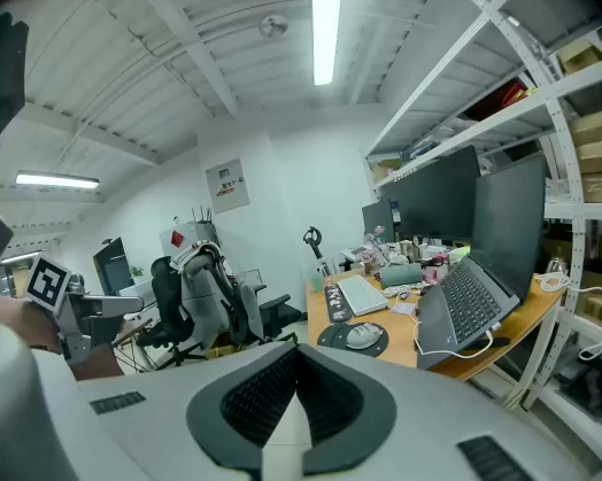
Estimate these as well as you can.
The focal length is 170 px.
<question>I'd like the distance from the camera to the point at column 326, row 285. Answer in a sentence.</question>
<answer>The depth of the point at column 326, row 285 is 101.2 cm.</answer>
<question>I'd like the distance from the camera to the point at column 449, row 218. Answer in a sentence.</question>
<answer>The depth of the point at column 449, row 218 is 63.6 cm.</answer>
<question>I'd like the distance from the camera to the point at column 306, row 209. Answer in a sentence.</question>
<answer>The depth of the point at column 306, row 209 is 213.5 cm.</answer>
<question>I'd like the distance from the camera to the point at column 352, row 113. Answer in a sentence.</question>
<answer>The depth of the point at column 352, row 113 is 212.2 cm.</answer>
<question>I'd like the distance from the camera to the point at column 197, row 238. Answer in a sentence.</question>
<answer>The depth of the point at column 197, row 238 is 168.8 cm.</answer>
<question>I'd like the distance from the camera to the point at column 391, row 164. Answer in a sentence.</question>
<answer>The depth of the point at column 391, row 164 is 184.9 cm.</answer>
